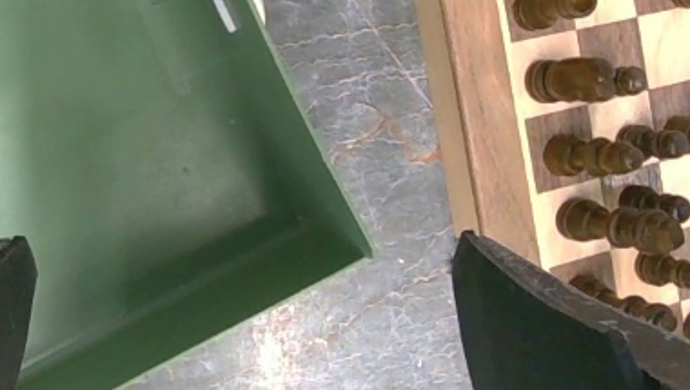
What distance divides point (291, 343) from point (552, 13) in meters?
0.164

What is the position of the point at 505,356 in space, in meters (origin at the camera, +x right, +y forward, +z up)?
(0.024, 0.124, -0.024)

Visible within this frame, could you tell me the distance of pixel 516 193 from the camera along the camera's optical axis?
0.320 m

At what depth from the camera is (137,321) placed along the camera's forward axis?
287 millimetres

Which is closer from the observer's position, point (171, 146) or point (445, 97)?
point (171, 146)

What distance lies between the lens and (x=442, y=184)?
33.6cm

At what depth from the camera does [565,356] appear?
102 millimetres

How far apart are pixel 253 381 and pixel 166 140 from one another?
0.336ft

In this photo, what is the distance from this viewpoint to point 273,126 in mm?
277

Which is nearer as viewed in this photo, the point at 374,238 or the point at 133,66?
the point at 133,66

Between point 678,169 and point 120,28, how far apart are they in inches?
9.31

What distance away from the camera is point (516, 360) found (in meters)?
0.119

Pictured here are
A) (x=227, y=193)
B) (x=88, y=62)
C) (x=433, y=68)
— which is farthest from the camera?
(x=433, y=68)

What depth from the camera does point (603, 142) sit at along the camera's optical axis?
11.72 inches

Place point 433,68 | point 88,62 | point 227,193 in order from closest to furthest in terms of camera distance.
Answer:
point 88,62, point 227,193, point 433,68

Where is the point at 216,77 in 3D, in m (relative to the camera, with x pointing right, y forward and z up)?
(-0.050, 0.295, 0.045)

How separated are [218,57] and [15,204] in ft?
0.306

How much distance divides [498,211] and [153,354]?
0.146 m

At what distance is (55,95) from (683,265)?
257 mm

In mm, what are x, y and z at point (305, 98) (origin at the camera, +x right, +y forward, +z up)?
(-17, 311, 39)

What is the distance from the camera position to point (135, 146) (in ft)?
0.942

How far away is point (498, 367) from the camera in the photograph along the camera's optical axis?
0.128 m

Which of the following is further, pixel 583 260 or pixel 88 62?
pixel 583 260
